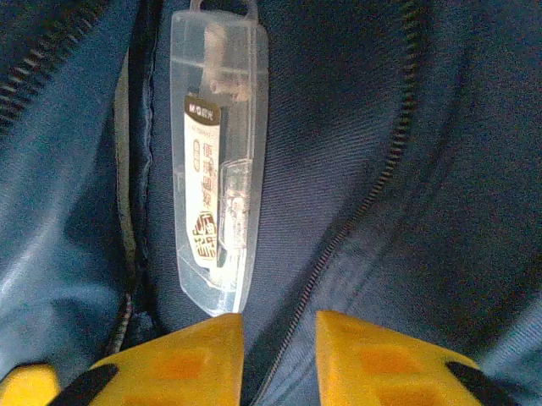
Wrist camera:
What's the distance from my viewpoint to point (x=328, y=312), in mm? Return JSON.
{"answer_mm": 86}
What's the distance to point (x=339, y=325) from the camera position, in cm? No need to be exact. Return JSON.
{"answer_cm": 8}
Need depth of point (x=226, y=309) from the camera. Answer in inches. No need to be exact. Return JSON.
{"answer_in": 6}
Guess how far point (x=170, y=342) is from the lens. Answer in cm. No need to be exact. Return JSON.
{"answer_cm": 7}
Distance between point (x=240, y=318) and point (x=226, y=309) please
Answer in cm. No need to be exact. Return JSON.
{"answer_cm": 7}
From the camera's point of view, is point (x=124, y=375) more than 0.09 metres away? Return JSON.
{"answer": false}
